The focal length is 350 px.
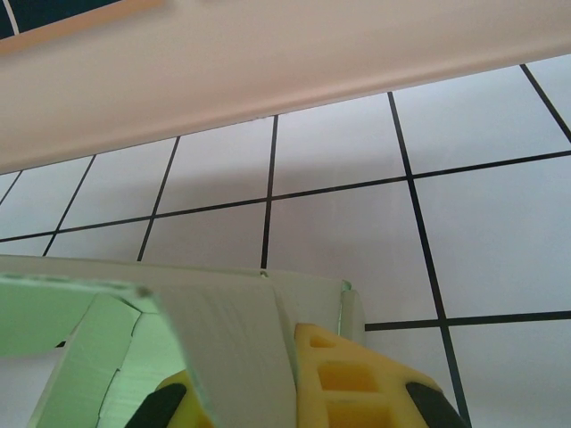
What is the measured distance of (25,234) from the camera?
32.2cm

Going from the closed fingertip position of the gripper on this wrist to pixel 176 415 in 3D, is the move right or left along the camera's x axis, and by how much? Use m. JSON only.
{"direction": "left", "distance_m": 0.019}

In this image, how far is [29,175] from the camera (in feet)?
1.255

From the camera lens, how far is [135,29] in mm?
298

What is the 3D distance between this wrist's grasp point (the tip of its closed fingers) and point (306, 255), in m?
0.133

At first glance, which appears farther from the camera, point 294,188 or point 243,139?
point 243,139

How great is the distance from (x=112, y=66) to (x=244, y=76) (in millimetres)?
124

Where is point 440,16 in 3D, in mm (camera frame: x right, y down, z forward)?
(122, -158, 274)

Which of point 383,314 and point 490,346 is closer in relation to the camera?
point 490,346

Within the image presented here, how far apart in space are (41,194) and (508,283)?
1.331ft

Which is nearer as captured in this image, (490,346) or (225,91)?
(490,346)

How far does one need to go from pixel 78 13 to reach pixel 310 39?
19.5cm

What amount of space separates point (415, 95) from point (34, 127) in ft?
1.313

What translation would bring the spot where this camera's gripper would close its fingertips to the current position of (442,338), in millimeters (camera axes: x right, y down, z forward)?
(76, 26, 82)

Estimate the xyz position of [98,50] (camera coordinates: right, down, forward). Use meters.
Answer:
(-0.168, -0.151, 0.315)

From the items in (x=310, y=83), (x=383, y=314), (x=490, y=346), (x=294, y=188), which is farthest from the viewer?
(x=310, y=83)

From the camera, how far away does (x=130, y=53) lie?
0.315 metres

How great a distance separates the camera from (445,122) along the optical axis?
0.258 metres

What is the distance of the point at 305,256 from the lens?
0.225 meters

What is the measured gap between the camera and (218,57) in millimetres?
313

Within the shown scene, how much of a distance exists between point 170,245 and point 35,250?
140mm

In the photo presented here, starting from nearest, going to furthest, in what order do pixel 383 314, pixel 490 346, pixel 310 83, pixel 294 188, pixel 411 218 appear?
pixel 490 346 < pixel 383 314 < pixel 411 218 < pixel 294 188 < pixel 310 83

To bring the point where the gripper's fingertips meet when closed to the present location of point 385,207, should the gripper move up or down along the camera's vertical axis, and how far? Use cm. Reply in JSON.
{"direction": "up", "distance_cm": 4.1}

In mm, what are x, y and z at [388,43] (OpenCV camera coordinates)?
(86, -146, 292)

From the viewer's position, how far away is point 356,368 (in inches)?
2.77

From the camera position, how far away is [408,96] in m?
0.286

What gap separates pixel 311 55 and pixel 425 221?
0.180 metres
